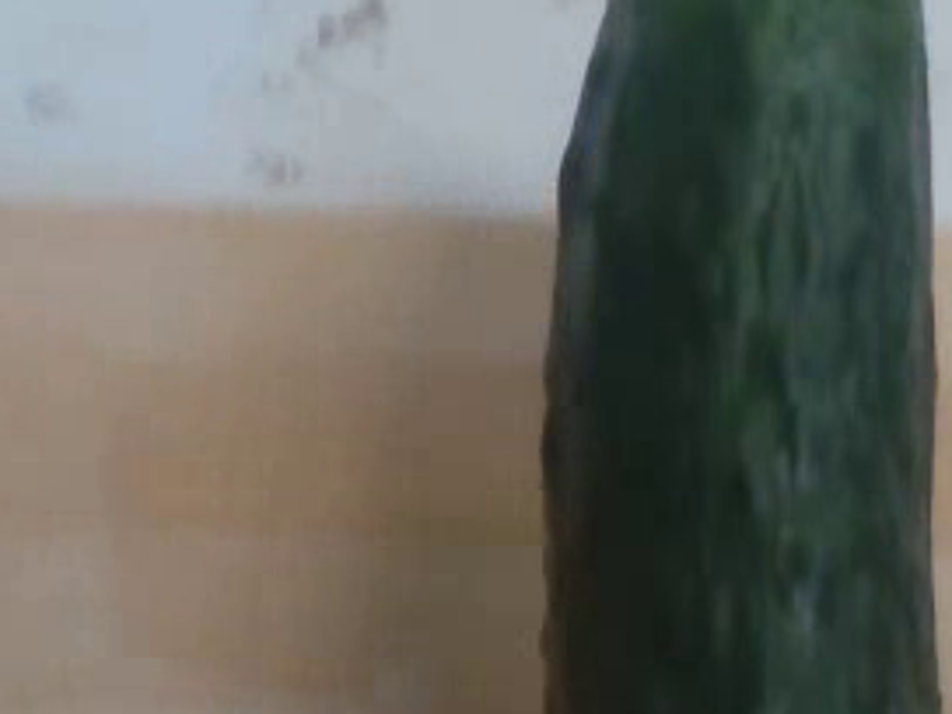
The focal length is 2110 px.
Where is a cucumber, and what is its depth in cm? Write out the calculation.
Position in the image: (743, 705)
Edges: (547, 554), (928, 538)
Span in the image = sqrt((928 - 547)**2 + (554 - 538)**2) = 381 px
Actual span ~ 3.1 cm
Depth = focal length * actual span / span in the image = 2110 * 3.1 / 381 = 17.2 cm
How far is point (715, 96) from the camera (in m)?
0.172
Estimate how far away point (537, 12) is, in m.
0.288
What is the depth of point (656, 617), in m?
0.165
